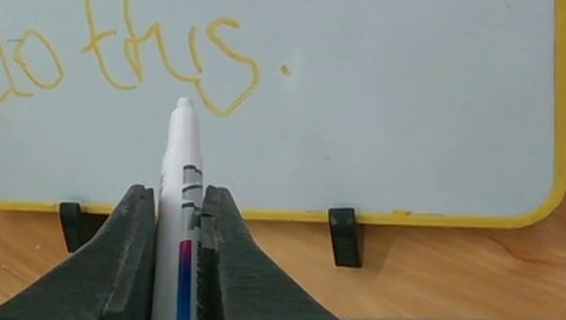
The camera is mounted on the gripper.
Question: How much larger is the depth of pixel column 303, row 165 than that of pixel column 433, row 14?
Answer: 1.9 inches

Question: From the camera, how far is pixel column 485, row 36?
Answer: 11.6 inches

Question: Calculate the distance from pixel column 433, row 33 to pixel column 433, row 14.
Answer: 0.3 inches

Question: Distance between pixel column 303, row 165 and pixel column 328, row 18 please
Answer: 3.0 inches

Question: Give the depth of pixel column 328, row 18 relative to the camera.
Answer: 12.2 inches

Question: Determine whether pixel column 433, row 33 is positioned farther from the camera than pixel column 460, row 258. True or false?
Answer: false

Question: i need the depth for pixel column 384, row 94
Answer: 12.5 inches

